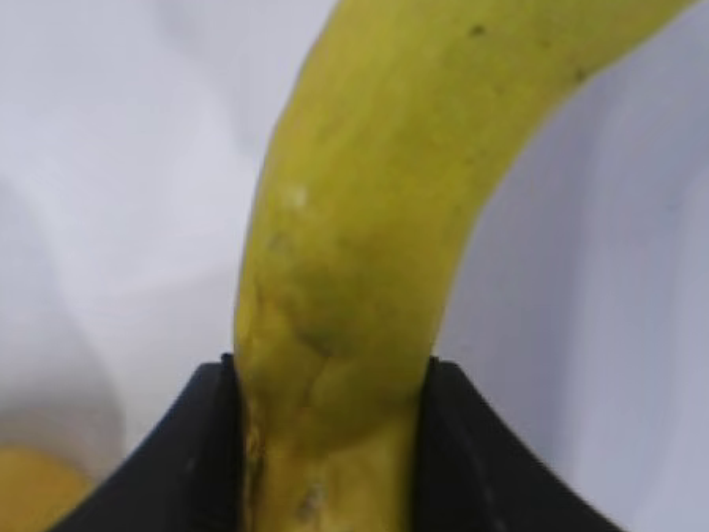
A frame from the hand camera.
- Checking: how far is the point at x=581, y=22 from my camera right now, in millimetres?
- It's about 93 millimetres away.
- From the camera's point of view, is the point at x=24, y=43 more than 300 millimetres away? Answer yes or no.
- no
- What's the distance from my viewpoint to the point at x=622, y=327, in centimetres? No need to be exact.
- Roughly 18 centimetres.
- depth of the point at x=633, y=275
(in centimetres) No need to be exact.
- Close to 18 centimetres.
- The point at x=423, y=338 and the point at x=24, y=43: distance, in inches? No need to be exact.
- Around 5 inches, point to point.
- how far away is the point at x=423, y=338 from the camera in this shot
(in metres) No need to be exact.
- 0.11 metres from the camera.
